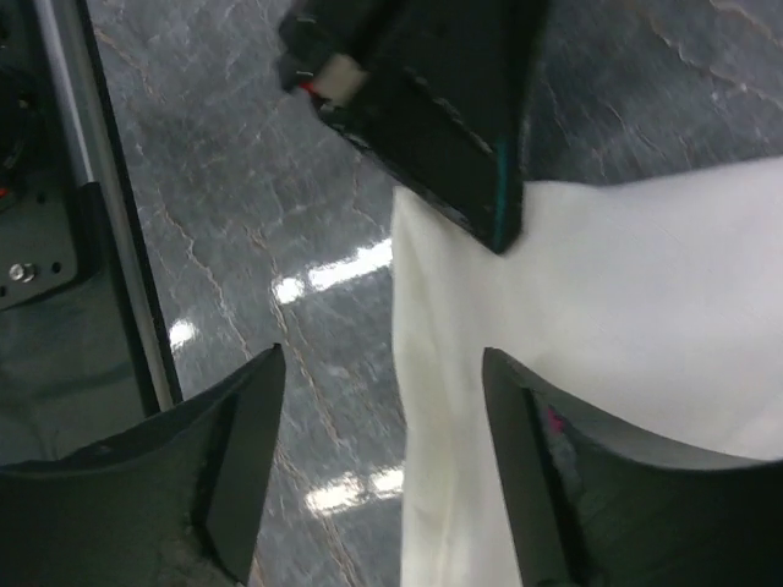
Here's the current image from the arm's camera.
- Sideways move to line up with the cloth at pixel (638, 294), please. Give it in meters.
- I'd say 0.099m to the right.
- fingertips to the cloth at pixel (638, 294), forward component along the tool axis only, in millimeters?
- Approximately 39mm.
